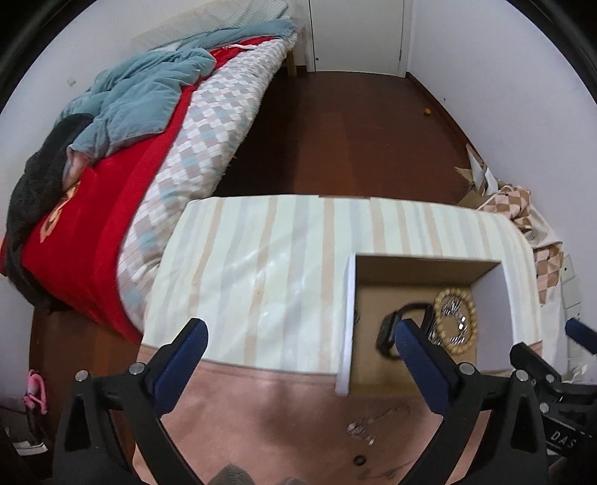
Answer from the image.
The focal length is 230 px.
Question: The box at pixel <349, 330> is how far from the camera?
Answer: 0.165 m

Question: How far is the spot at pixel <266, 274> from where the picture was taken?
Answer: 0.267 m

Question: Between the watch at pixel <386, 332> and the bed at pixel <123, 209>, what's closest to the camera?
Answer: The watch

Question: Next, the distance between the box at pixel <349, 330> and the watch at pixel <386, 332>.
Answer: 0.057 m

